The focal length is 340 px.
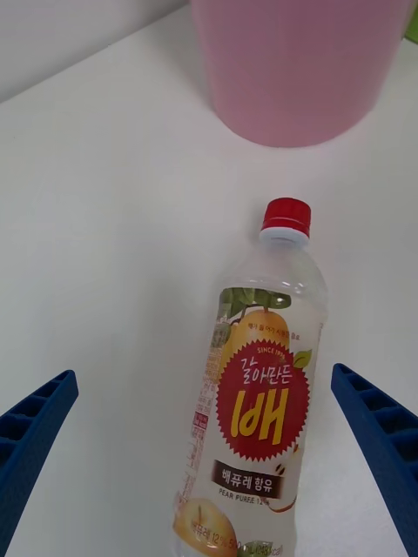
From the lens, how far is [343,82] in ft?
0.749

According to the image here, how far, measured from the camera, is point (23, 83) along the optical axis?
341mm

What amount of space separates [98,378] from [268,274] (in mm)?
149

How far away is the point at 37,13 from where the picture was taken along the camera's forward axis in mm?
301

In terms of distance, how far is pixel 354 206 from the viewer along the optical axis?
260 mm

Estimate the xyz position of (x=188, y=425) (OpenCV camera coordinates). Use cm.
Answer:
(-1.3, 9.8, 23.0)

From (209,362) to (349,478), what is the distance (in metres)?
0.109

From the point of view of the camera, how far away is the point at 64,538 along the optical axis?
22.0cm

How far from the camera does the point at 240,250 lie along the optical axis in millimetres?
266

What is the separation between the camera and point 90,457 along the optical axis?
9.25 inches

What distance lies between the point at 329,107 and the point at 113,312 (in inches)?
8.78

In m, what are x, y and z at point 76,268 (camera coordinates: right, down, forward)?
(-0.109, -0.010, 0.284)

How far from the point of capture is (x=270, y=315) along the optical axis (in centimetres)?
18.2

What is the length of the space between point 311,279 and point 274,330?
4.4 cm

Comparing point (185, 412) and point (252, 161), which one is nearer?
point (185, 412)

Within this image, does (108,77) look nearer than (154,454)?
No

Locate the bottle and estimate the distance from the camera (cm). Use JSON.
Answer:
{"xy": [260, 392], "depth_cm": 17.1}

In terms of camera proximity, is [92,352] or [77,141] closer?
[92,352]
